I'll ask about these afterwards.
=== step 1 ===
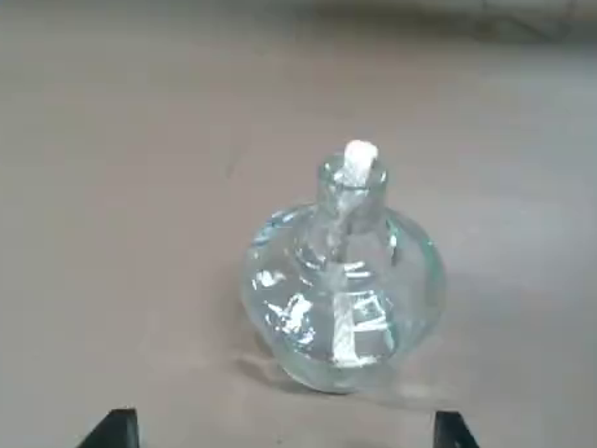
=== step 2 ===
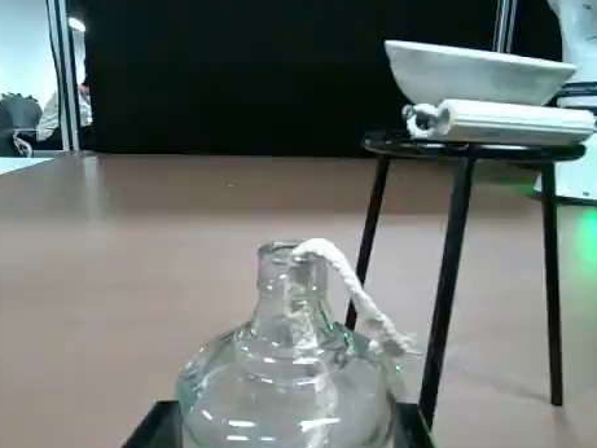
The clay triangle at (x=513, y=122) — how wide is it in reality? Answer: ~1.2 centimeters
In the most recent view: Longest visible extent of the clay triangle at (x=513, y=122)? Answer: ~5.8 centimeters
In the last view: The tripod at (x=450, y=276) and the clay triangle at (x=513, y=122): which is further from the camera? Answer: the tripod
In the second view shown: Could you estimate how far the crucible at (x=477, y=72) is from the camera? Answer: ~14.7 centimeters
